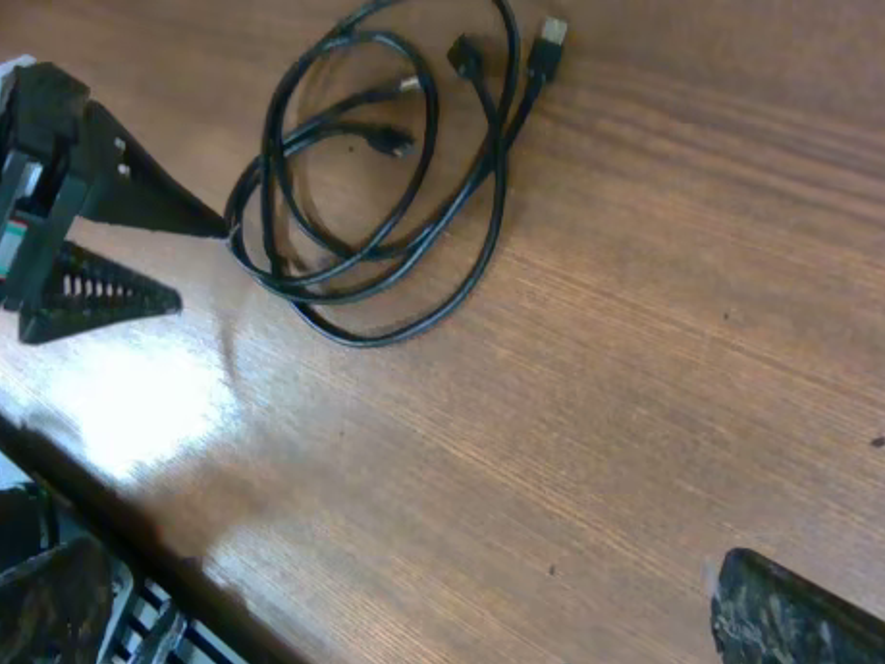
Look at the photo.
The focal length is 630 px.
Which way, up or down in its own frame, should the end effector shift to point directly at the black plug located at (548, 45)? up
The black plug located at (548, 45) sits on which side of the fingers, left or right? right
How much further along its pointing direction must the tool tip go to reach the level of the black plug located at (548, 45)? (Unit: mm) 287
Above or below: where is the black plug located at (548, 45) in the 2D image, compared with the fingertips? above
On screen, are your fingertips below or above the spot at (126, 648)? above
